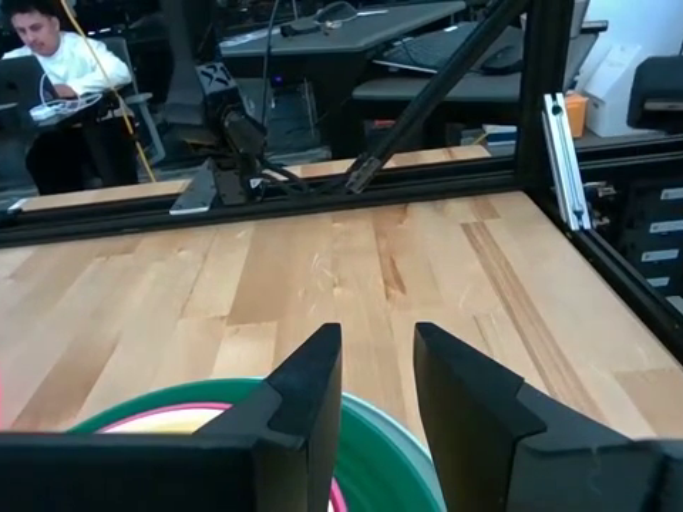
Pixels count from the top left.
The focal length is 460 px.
jaw tip to the dark green plate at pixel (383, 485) distance:
5.9 inches
